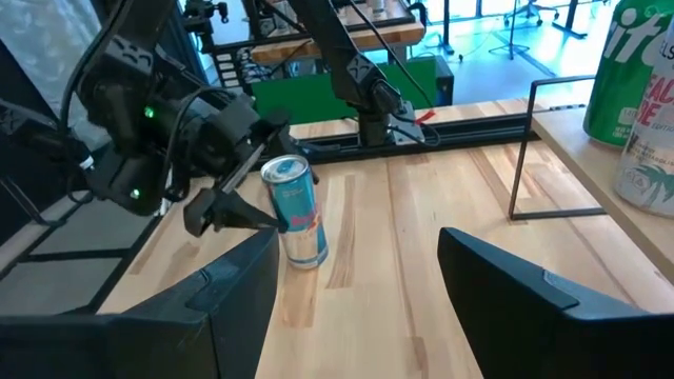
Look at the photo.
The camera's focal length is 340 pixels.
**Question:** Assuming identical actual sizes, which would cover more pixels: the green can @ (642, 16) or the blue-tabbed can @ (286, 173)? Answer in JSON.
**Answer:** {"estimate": "the green can"}

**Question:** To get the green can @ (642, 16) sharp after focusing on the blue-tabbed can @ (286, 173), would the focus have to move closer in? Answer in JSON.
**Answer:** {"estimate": "yes"}

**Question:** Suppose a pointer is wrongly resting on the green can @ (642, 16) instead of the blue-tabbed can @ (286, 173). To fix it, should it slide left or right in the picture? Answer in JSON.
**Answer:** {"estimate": "left"}

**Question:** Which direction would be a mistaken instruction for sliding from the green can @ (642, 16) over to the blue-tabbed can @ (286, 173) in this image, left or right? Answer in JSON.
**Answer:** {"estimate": "right"}

